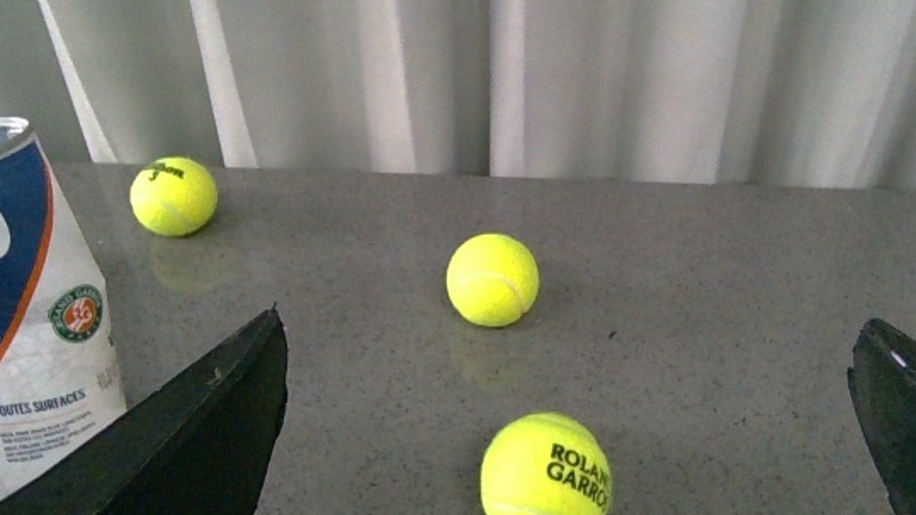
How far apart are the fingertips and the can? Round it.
32 cm

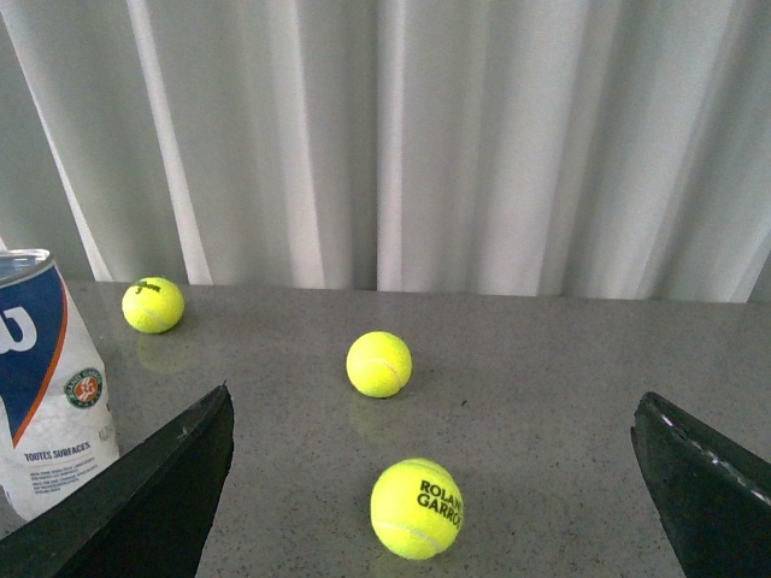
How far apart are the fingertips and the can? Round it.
33 cm

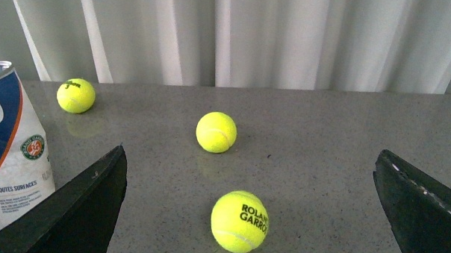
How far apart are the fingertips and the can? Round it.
33 cm

